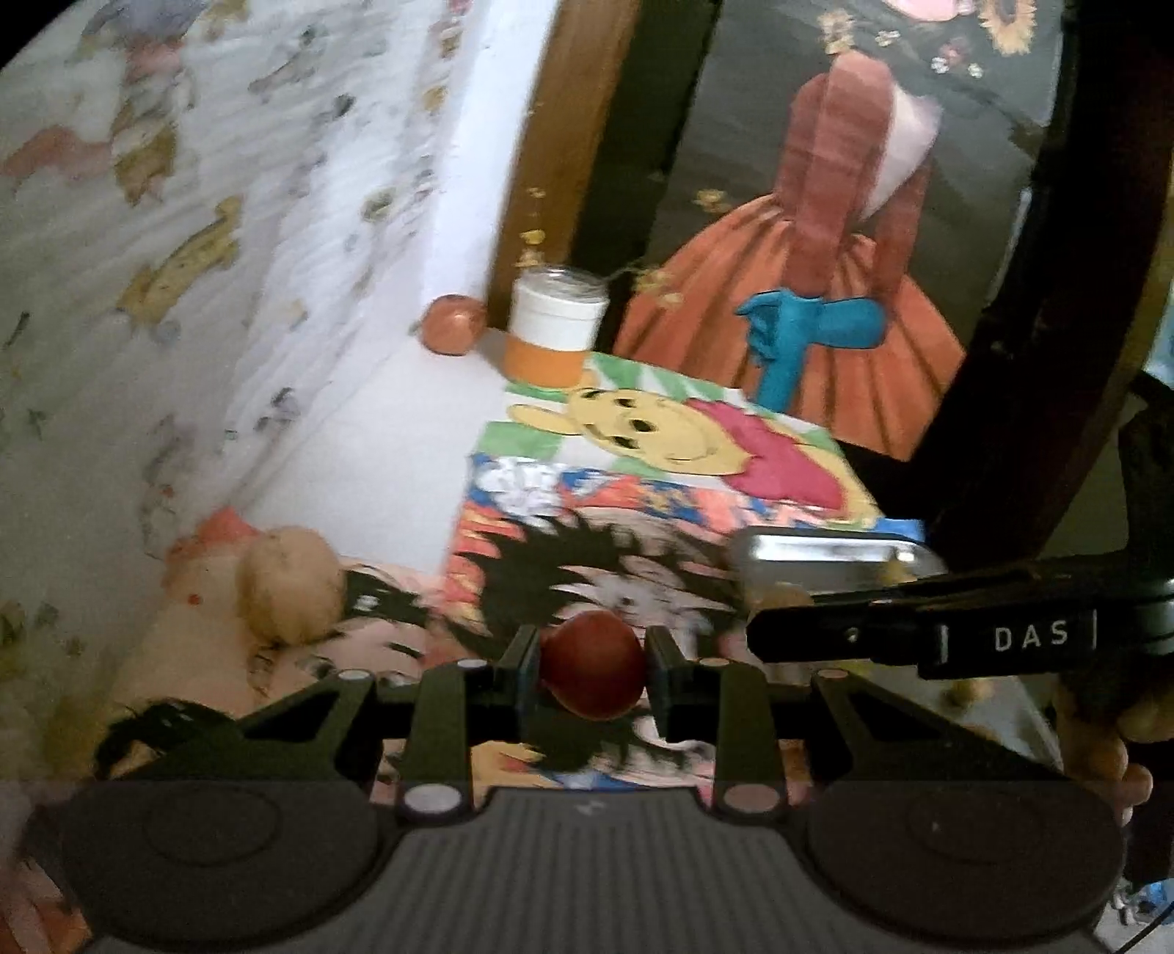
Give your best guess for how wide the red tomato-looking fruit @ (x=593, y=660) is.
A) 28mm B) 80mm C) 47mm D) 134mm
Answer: A
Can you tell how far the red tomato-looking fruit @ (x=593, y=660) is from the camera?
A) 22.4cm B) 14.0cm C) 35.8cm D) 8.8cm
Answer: B
